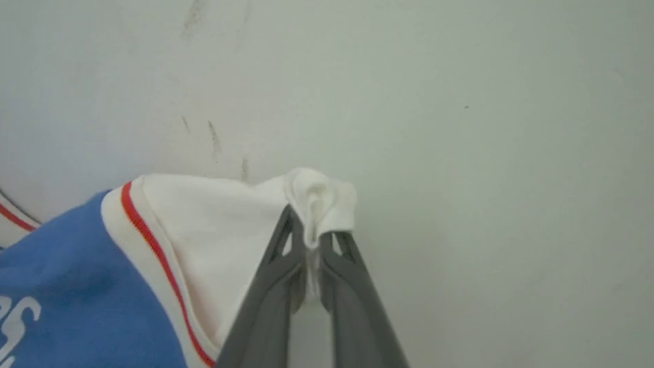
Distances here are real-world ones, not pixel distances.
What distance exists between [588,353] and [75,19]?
0.282 meters

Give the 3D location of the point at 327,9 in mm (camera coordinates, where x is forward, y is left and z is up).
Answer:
(111, 0, 58)

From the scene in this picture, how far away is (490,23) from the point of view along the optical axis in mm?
110

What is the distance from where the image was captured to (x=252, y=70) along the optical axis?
0.120m

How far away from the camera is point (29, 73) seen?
13.2 cm

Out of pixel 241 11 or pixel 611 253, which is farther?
pixel 611 253

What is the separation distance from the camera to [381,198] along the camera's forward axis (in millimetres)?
144

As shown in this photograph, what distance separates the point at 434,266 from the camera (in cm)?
16.1

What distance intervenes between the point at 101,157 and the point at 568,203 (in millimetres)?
202

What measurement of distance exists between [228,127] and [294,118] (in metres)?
0.028

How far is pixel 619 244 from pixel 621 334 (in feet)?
0.209

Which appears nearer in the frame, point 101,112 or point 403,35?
point 403,35

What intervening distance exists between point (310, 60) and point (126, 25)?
68 millimetres

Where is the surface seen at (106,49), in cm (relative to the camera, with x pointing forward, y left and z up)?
(12.2, 8.5, 5.1)

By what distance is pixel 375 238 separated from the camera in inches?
6.18

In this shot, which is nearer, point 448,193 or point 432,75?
point 432,75

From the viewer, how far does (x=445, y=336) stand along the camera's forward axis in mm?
191

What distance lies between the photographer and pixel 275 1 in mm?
109

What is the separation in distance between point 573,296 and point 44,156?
0.855 ft

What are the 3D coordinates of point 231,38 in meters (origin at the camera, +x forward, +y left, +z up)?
(0.115, 0.034, 0.051)

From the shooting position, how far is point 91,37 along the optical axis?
120mm
